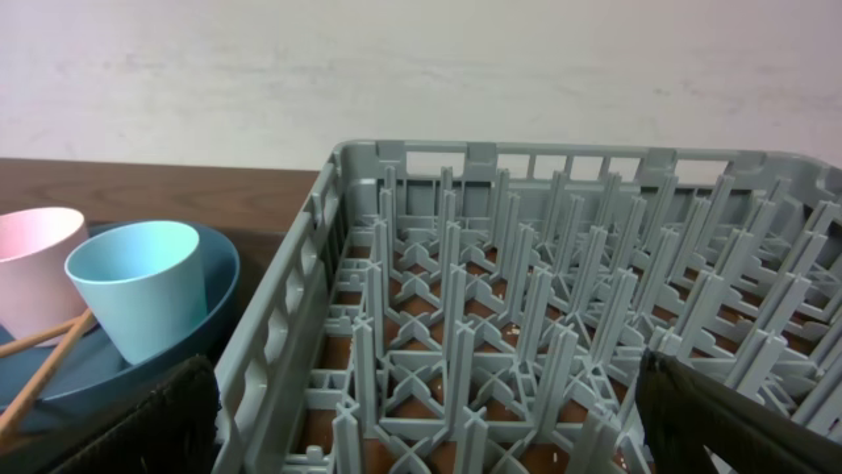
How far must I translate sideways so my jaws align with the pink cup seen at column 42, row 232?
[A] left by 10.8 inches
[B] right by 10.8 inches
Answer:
[A] left by 10.8 inches
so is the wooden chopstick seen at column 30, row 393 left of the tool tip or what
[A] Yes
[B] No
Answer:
[A] Yes
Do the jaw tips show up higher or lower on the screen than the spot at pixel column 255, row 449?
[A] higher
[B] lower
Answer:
[A] higher
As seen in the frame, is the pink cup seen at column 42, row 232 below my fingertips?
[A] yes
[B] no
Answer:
[B] no
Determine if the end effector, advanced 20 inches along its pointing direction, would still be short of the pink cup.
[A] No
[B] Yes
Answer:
[A] No
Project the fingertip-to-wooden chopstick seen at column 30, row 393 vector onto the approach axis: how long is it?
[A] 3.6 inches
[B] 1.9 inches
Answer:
[A] 3.6 inches
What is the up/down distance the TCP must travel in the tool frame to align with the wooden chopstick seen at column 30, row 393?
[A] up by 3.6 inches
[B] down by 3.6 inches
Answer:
[B] down by 3.6 inches
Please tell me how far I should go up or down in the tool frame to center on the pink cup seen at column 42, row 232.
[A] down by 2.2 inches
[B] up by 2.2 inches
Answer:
[A] down by 2.2 inches
